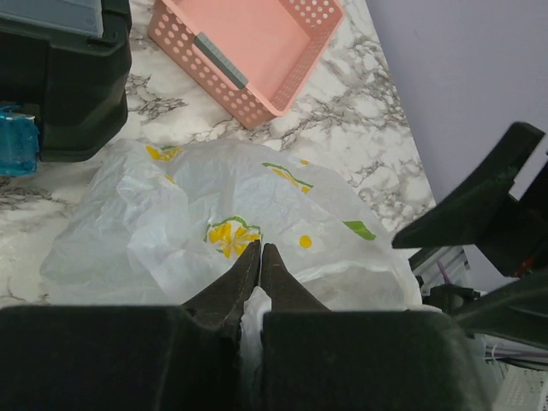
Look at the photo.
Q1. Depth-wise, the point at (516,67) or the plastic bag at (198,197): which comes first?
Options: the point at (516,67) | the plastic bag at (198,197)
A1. the plastic bag at (198,197)

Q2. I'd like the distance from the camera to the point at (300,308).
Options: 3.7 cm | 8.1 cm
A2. 8.1 cm

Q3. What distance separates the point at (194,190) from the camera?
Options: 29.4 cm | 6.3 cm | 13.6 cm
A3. 29.4 cm

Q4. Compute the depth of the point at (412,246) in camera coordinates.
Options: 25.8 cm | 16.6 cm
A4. 25.8 cm

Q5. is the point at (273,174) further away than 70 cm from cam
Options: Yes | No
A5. No

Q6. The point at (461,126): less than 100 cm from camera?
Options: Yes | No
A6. Yes

